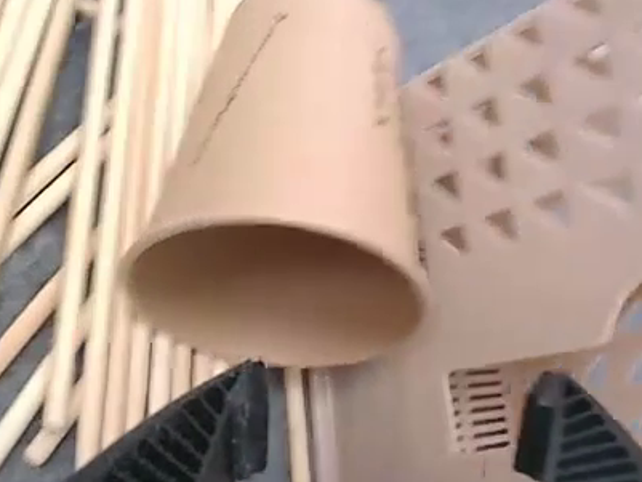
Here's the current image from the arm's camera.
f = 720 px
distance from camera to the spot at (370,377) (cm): 22
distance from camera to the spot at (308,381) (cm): 24
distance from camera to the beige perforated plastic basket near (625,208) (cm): 16
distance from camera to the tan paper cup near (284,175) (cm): 15
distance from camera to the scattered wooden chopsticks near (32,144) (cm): 19
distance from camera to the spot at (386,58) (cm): 19
